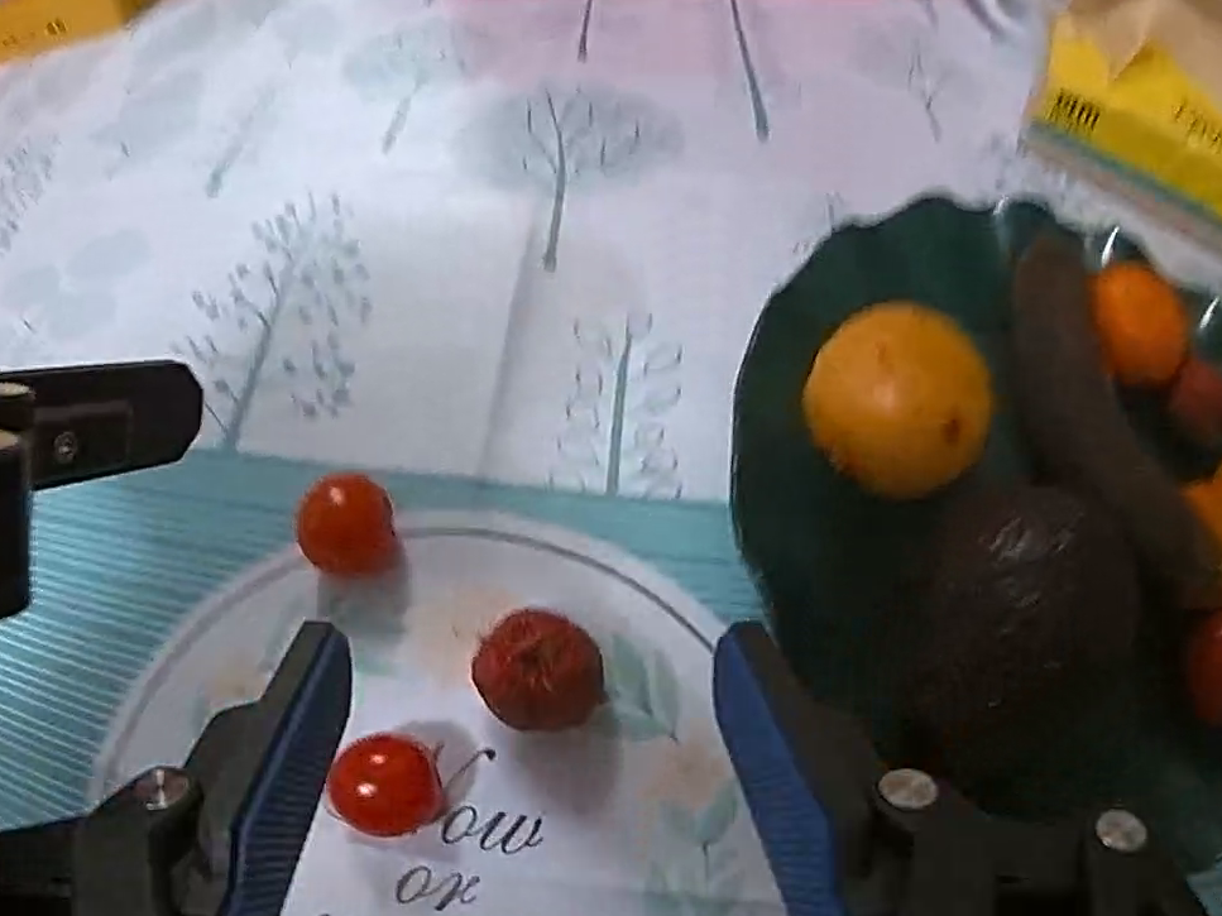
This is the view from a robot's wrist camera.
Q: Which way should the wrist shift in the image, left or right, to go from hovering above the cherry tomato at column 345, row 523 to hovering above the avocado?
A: right
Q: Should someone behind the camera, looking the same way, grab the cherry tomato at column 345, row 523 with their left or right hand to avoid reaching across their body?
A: left
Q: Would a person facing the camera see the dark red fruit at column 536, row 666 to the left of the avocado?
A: no
